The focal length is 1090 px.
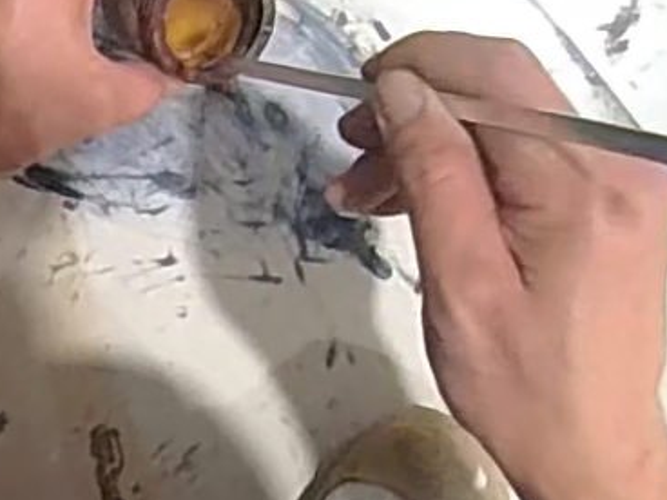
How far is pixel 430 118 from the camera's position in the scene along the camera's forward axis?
1.004 feet

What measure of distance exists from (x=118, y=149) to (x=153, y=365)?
110 mm

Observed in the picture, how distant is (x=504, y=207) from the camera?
0.968 ft

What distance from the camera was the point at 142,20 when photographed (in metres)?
0.414

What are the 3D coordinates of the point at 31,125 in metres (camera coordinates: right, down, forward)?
(-0.106, -0.043, 0.374)

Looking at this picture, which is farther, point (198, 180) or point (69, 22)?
point (198, 180)

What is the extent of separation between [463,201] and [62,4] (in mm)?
165

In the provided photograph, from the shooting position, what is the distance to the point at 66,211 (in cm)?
53.3

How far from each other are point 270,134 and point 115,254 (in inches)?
3.84

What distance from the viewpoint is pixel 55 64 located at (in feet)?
1.225

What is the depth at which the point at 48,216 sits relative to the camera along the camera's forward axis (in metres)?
0.532

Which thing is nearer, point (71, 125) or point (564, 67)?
point (71, 125)

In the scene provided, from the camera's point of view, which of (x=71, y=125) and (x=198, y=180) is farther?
(x=198, y=180)

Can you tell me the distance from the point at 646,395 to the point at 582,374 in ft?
0.102

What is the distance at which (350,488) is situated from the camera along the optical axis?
52.6 cm

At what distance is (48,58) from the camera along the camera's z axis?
0.371 m

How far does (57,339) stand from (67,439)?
2.04 inches

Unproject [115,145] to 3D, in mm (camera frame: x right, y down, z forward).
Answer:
(-107, -51, 529)

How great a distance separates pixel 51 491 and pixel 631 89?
1.143 feet

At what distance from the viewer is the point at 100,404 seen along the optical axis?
54.8cm

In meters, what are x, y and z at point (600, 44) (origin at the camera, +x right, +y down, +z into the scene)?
(0.126, -0.098, 0.533)
